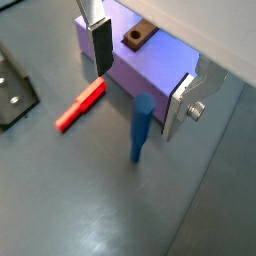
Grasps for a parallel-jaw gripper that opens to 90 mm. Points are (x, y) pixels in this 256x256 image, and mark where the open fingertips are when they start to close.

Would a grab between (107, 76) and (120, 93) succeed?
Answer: No

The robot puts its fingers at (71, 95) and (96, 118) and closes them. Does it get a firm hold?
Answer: Yes

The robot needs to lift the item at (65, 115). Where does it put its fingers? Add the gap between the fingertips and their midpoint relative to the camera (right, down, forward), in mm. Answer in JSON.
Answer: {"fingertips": [[72, 96], [96, 117]], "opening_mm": 59, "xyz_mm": [-73, -28, 275]}

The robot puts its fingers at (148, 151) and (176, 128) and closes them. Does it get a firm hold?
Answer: No

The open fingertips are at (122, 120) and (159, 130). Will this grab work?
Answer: Yes

